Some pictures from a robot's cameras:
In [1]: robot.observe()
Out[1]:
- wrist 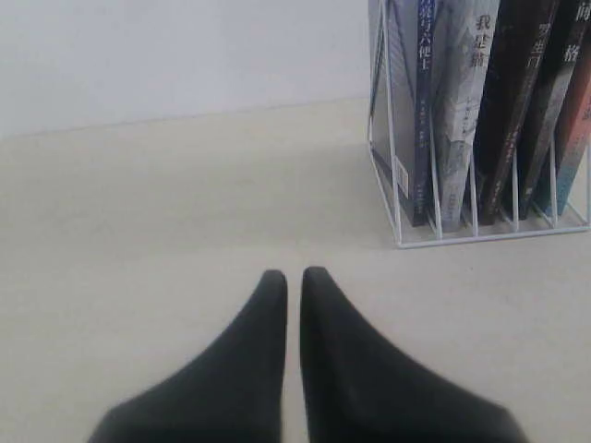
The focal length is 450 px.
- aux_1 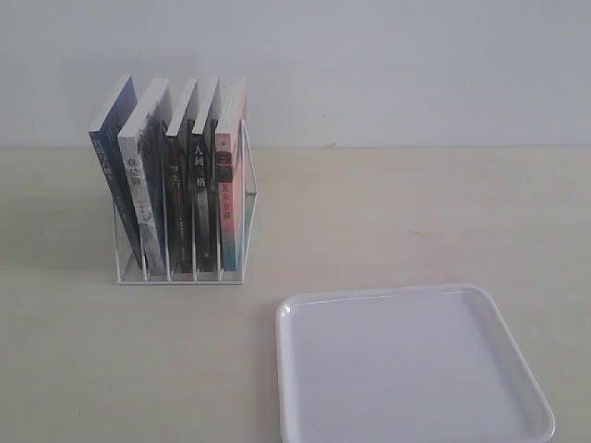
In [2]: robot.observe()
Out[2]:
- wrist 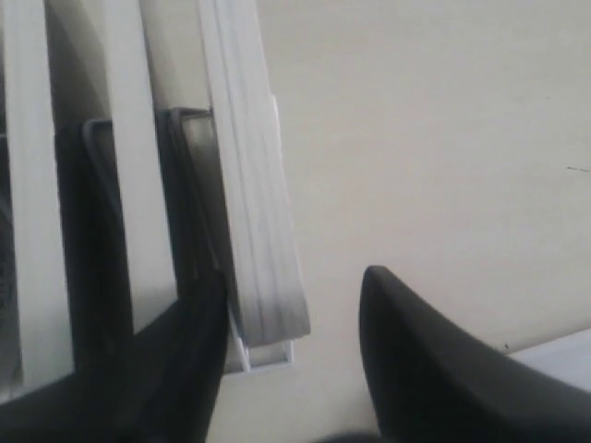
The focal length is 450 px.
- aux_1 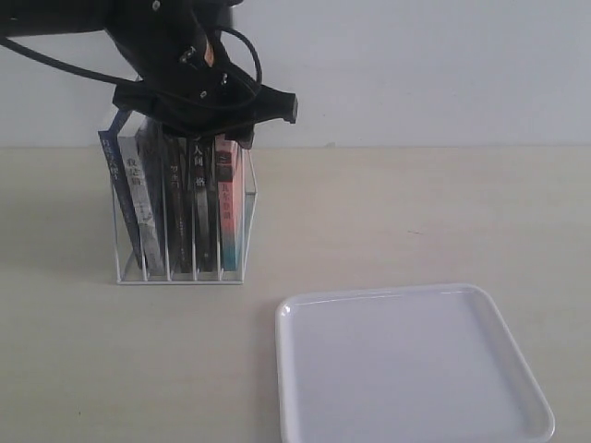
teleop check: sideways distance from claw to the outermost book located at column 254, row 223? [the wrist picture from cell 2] Left: 11 millimeters.
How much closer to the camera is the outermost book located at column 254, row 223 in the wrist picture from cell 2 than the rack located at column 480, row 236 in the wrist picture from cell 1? 285 millimeters.
